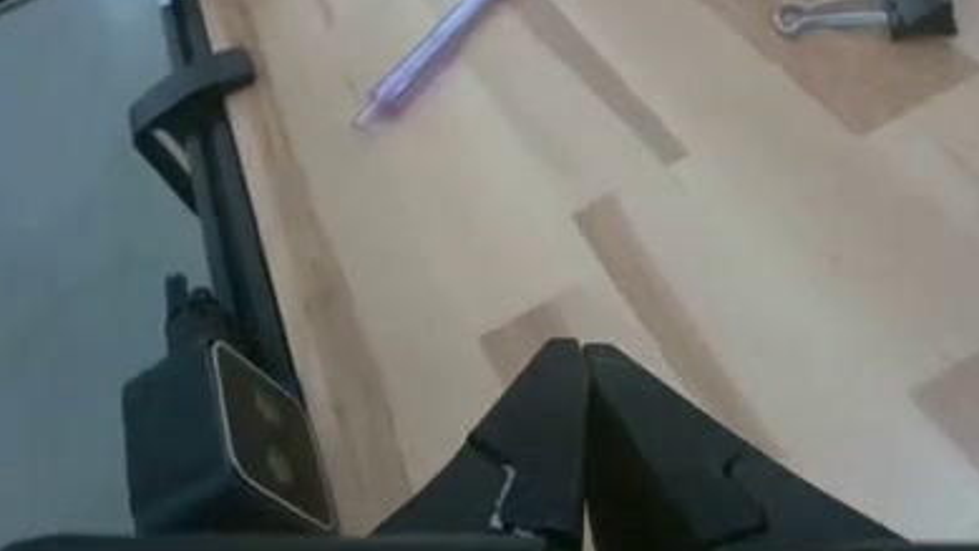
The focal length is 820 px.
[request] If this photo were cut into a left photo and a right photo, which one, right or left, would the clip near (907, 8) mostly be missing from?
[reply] Left.
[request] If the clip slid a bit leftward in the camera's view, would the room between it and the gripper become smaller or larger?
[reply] Smaller.
